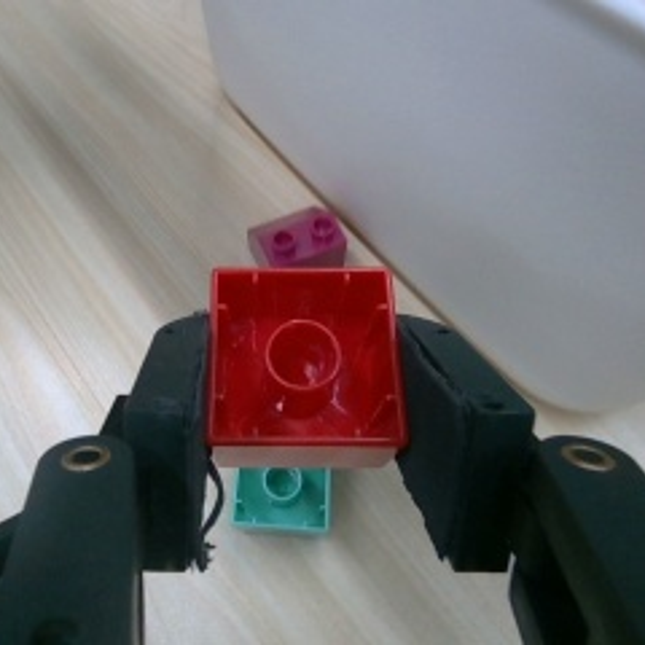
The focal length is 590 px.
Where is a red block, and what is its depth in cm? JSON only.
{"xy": [339, 382], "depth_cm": 9.5}
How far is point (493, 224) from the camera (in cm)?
17.0
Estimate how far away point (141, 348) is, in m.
0.243
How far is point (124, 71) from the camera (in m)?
0.316
